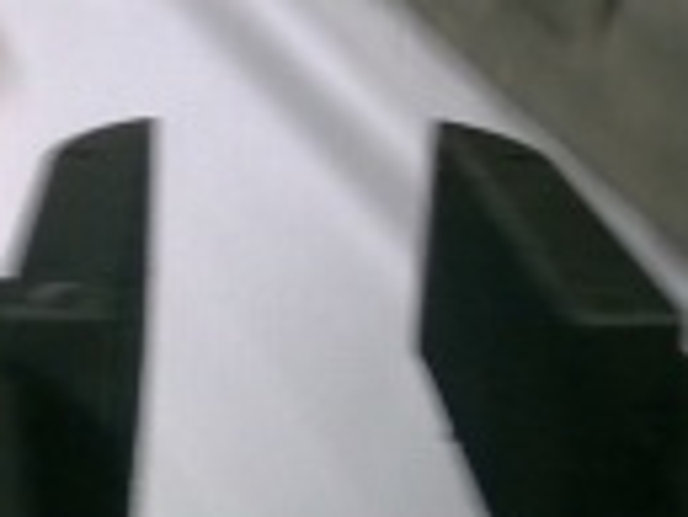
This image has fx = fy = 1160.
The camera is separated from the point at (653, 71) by 16.2 centimetres.
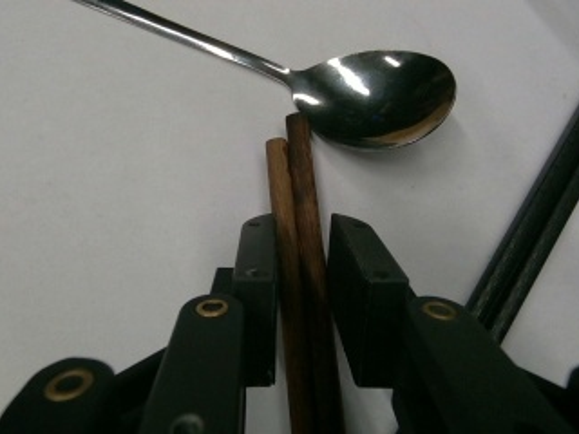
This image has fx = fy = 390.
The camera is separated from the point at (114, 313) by 10.5 centimetres.
